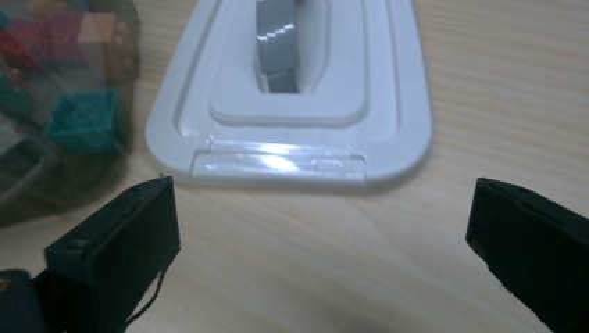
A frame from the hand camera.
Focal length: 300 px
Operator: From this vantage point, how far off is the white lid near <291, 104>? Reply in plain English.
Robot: 18.4 centimetres.
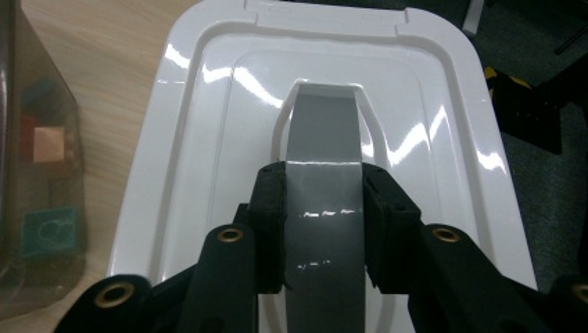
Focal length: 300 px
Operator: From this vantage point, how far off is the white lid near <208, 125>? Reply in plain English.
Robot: 17.2 centimetres.
